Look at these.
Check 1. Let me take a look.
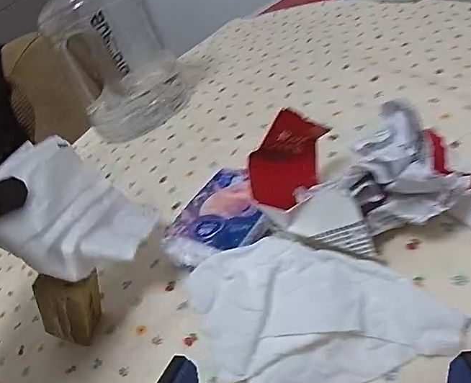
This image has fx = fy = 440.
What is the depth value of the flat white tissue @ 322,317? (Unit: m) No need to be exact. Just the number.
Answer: 0.17
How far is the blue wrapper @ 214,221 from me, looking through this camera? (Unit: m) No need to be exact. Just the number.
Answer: 0.26
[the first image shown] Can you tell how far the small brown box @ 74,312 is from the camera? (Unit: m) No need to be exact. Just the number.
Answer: 0.24
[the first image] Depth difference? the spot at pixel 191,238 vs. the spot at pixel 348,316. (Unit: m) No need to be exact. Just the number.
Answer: 0.09
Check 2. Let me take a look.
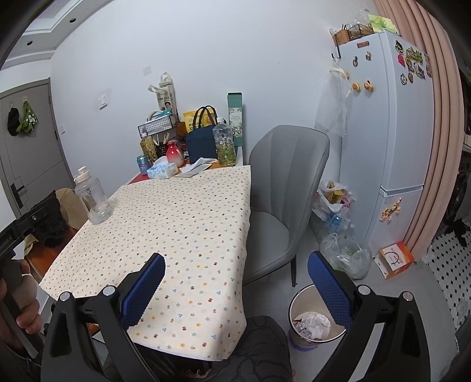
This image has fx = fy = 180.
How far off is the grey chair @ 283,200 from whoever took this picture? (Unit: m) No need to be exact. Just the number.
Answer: 0.88
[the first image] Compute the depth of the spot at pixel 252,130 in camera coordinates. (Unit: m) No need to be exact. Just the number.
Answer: 0.37
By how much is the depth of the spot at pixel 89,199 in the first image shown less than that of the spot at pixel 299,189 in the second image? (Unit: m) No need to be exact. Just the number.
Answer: 0.44
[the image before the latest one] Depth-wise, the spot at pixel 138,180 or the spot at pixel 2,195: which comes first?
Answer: spot at pixel 2,195
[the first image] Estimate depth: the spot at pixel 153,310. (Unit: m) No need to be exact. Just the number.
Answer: 0.25
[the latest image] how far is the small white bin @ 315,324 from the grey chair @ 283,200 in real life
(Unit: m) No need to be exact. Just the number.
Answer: 0.63
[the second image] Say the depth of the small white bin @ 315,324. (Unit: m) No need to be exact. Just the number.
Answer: 0.62
